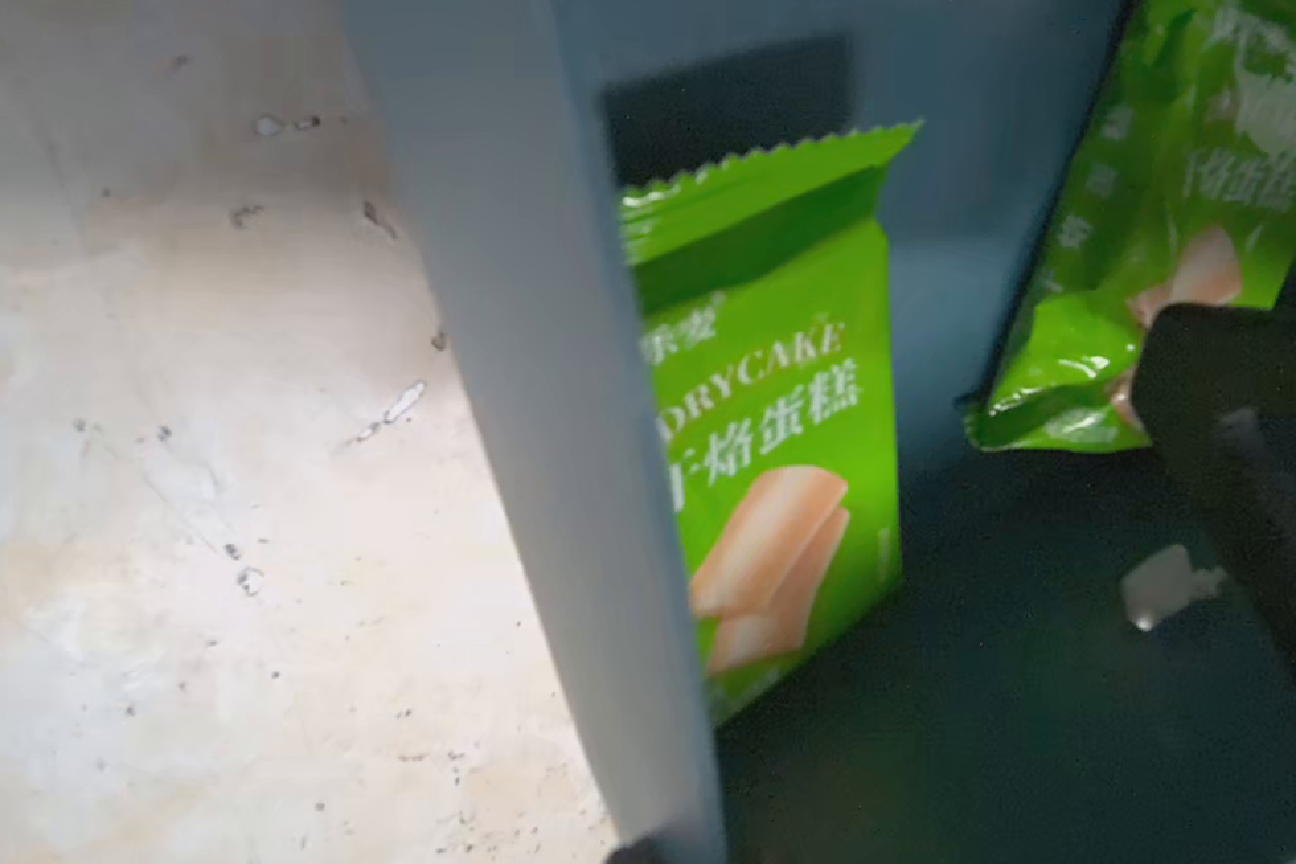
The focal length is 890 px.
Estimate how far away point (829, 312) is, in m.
0.097
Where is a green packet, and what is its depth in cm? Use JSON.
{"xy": [1237, 76], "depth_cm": 12.6}
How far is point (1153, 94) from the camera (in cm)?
12.6
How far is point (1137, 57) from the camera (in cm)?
12.7
